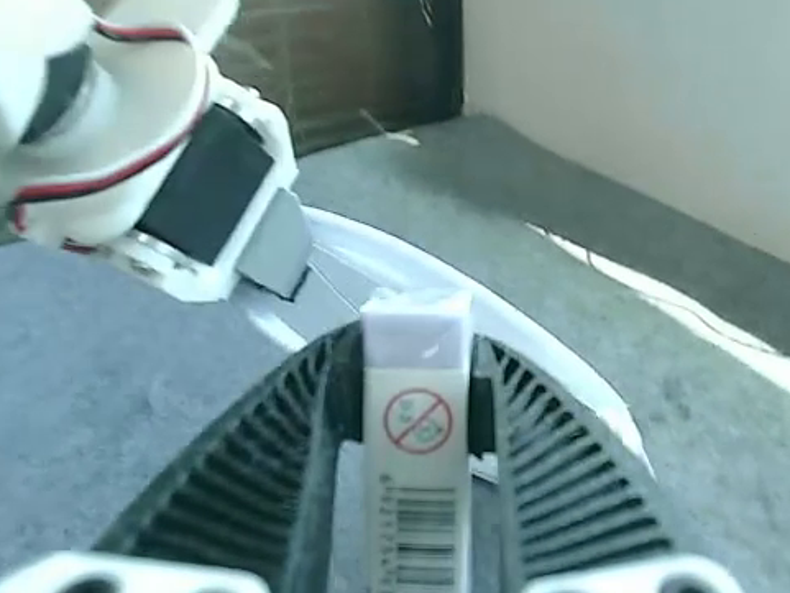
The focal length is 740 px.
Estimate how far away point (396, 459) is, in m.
0.117
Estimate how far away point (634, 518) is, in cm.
8.5
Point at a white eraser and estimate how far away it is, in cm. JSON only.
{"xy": [411, 470], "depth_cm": 11.7}
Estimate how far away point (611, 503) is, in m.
0.088
